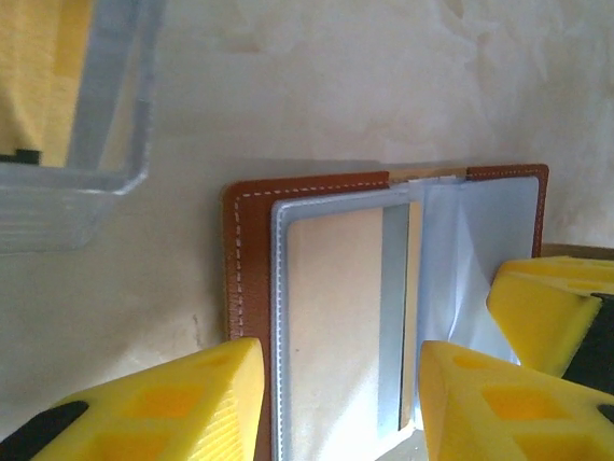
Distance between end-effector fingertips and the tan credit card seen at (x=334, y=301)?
31 mm
